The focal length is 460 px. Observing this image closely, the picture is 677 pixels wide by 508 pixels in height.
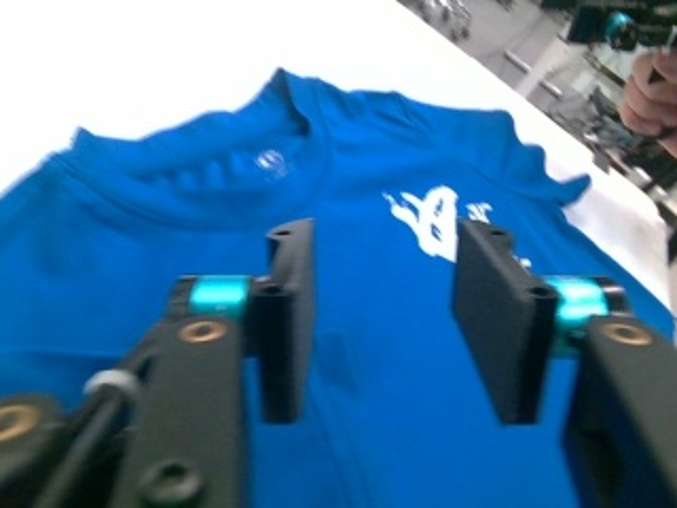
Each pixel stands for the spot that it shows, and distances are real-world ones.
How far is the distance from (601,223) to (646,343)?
33.5 cm

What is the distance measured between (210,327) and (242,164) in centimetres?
14.4

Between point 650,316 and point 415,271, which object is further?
point 650,316

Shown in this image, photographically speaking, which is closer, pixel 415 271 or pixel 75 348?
pixel 75 348

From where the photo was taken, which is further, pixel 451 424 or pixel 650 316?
pixel 650 316

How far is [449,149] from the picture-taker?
30.8 cm

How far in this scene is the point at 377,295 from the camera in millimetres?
195

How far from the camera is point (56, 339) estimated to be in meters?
0.13

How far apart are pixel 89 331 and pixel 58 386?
1.9 cm

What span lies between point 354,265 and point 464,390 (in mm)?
68

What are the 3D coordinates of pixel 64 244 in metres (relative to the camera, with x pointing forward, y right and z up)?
(0.146, -0.086, 0.003)

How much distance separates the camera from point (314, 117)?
251 mm

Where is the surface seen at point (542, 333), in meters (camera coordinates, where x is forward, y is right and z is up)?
(0.080, 0.036, -0.014)

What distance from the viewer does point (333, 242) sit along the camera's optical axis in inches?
7.99

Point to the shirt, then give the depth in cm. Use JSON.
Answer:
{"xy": [159, 244], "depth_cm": 16.2}

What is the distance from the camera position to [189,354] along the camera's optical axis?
6.7cm

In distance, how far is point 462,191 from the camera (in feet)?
0.93

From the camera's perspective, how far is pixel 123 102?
20.5cm
